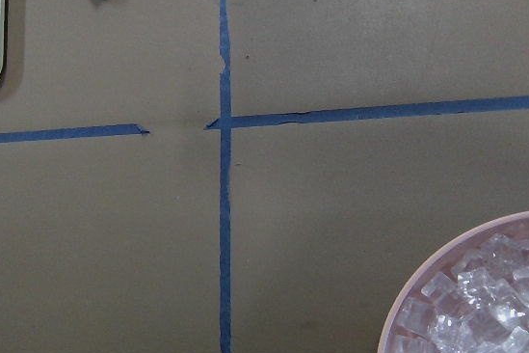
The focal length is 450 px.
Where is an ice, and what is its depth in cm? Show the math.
Location: (416, 315)
Edges: (410, 330), (422, 301)
Apparent size = √((422 − 410)² + (330 − 301)²) = 31 px
Physical size ≈ 2.1 cm
Distance = focal length × physical size / apparent size = 450 × 2.1 / 31 = 30.5 cm
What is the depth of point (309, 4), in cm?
38.5
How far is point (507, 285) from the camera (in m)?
0.284
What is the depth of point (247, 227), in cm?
38.4
